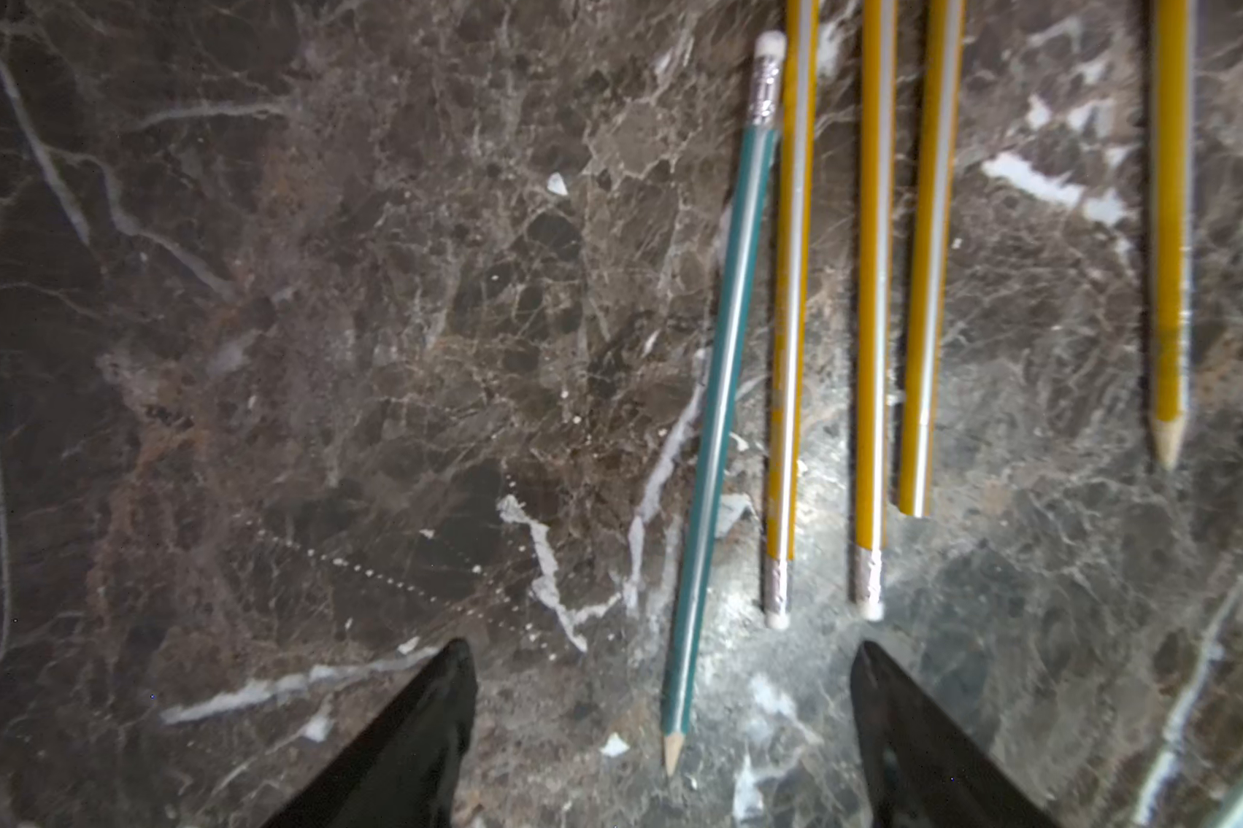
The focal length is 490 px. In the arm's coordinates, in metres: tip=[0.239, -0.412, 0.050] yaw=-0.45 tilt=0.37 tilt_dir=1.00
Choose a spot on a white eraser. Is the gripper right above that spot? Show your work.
White eraser: at (771, 45)
Spot straight below the gripper: (654, 568)
Error right in the picture: about 0.028 m
Error up in the picture: about 0.124 m
Picture right, in the arm's axes = (cos(yaw), sin(yaw)) = (cos(-0.45), sin(-0.45)) = (0.900, -0.435)
Picture up, in the arm's axes = (-sin(yaw), cos(yaw)) = (0.435, 0.900)
Move = error right * picture right + error up * picture up = 0.028 * (0.900, -0.435) + 0.124 * (0.435, 0.900) = (0.079, 0.099) m
Target = tip + move = (0.239, -0.412) + (0.079, 0.099) = (0.318, -0.313) m
Length of the move = sqrt(0.079^2 + 0.099^2) = 0.127 m
Lined up (within 0.02 m)? 0.127 >= 0.02, so no
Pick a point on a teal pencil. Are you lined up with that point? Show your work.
Teal pencil: at (761, 127)
Spot straight below the gripper: (654, 568)
Error right in the picture: about 0.026 m
Error up in the picture: about 0.107 m
Picture right, in the arm's axes = (cos(yaw), sin(yaw)) = (cos(-0.45), sin(-0.45)) = (0.900, -0.435)
Picture up, in the arm's axes = (-sin(yaw), cos(yaw)) = (0.435, 0.900)
Move = error right * picture right + error up * picture up = 0.026 * (0.900, -0.435) + 0.107 * (0.435, 0.900) = (0.070, 0.085) m
Target = tip + move = (0.239, -0.412) + (0.070, 0.085) = (0.309, -0.327) m
Length of the move = sqrt(0.070^2 + 0.085^2) = 0.110 m
Lined up (within 0.02 m)? 0.110 >= 0.02, so no
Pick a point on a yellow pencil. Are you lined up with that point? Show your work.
Yellow pencil: at (917, 440)
Spot straight below the gripper: (654, 568)
Error right in the picture: about 0.069 m
Error up in the picture: about 0.034 m
Picture right, in the arm's axes = (cos(yaw), sin(yaw)) = (cos(-0.45), sin(-0.45)) = (0.900, -0.435)
Picture up, in the arm's axes = (-sin(yaw), cos(yaw)) = (0.435, 0.900)
Move = error right * picture right + error up * picture up = 0.069 * (0.900, -0.435) + 0.034 * (0.435, 0.900) = (0.077, 0.001) m
Target = tip + move = (0.239, -0.412) + (0.077, 0.001) = (0.316, -0.411) m
Length of the move = sqrt(0.077^2 + 0.001^2) = 0.077 m
Lined up (within 0.02 m)? 0.077 >= 0.02, so no
